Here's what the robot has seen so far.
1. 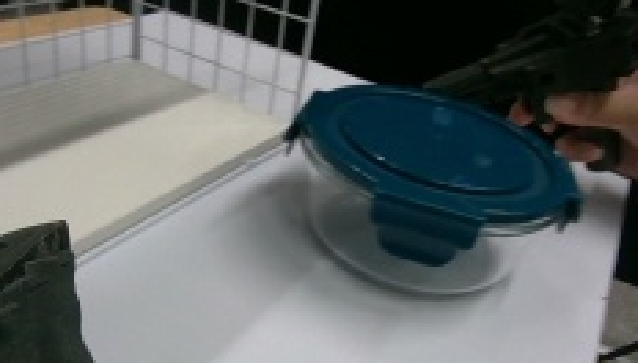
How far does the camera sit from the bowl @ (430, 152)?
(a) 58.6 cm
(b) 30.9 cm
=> (b) 30.9 cm
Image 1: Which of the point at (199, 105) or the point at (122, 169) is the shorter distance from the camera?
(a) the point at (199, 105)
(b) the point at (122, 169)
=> (b) the point at (122, 169)
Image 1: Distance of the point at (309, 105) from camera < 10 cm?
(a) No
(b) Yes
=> (a) No
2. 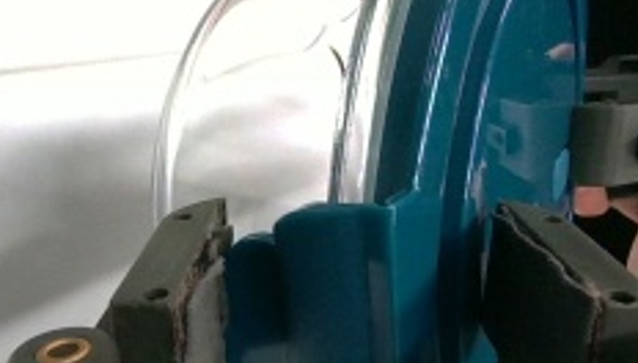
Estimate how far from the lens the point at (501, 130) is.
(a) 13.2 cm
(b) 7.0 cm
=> (a) 13.2 cm
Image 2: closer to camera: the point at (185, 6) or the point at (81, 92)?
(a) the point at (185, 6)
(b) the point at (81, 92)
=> (b) the point at (81, 92)
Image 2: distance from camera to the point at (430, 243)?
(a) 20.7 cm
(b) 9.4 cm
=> (b) 9.4 cm
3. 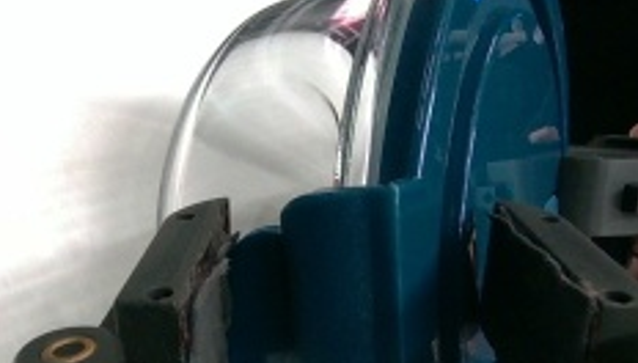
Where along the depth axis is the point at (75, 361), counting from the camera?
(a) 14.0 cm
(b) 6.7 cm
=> (b) 6.7 cm
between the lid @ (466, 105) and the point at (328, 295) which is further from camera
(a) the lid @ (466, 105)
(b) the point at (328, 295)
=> (a) the lid @ (466, 105)
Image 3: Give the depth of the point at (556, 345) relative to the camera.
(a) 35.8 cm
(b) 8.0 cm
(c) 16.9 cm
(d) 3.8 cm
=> (b) 8.0 cm
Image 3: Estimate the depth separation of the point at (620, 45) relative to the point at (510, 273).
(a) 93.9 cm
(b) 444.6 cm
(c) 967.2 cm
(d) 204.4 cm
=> (a) 93.9 cm
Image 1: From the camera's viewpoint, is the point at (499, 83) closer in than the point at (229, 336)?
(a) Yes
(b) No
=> (b) No
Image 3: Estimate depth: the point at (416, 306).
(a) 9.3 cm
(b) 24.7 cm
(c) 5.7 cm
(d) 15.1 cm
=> (a) 9.3 cm
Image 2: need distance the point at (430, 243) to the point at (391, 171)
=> 1.3 cm.
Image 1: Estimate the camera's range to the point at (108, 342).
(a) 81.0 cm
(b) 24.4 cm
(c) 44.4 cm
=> (b) 24.4 cm
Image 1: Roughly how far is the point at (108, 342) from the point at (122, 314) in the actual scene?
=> 1.7 cm.
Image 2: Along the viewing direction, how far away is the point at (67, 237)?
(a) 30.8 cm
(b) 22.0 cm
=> (b) 22.0 cm
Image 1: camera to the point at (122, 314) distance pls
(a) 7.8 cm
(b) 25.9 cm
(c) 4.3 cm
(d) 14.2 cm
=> (b) 25.9 cm
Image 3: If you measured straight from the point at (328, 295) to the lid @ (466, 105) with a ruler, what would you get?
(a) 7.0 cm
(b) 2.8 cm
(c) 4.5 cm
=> (c) 4.5 cm
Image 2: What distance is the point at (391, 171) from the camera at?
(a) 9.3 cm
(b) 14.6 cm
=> (a) 9.3 cm
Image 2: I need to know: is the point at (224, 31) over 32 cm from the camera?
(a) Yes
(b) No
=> (b) No
